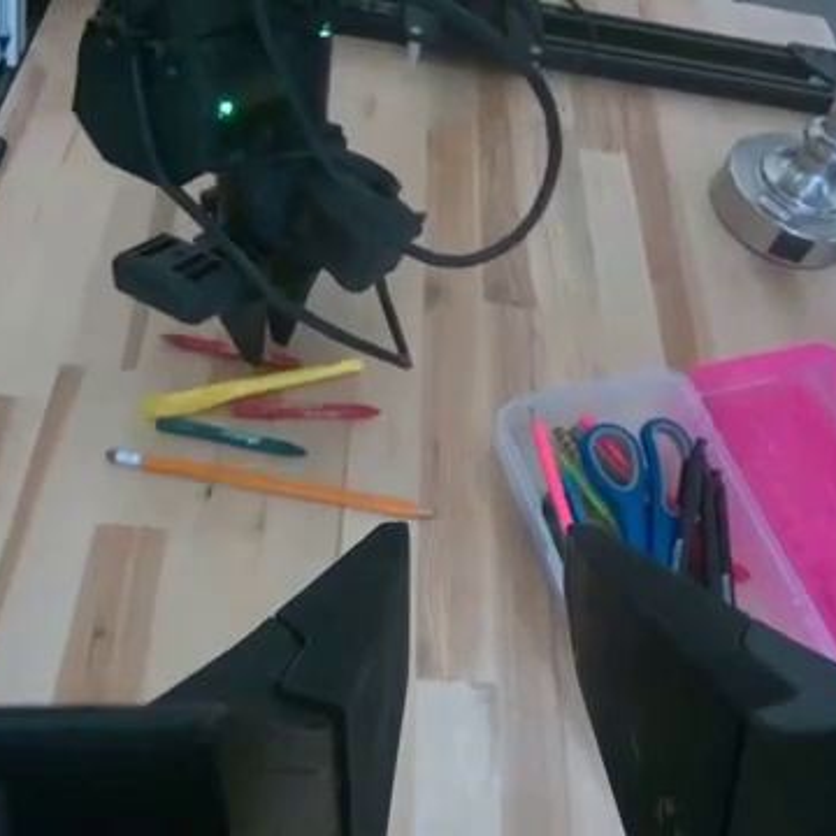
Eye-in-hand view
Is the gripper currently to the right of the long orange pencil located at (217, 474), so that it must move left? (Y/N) Y.
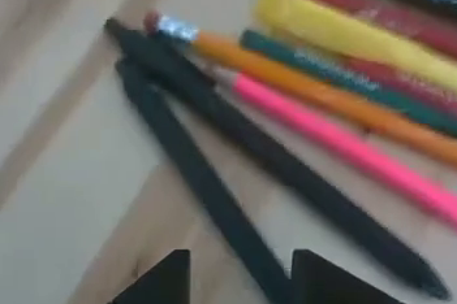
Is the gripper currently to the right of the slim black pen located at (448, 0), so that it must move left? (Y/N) N.
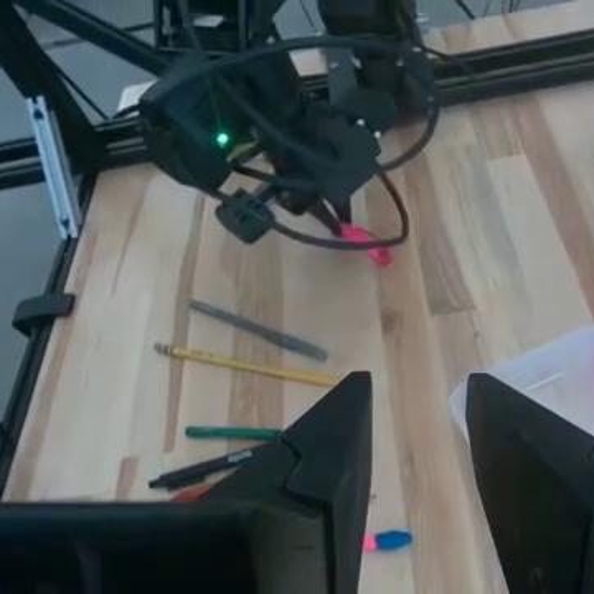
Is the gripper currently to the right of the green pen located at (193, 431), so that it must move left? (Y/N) Y.
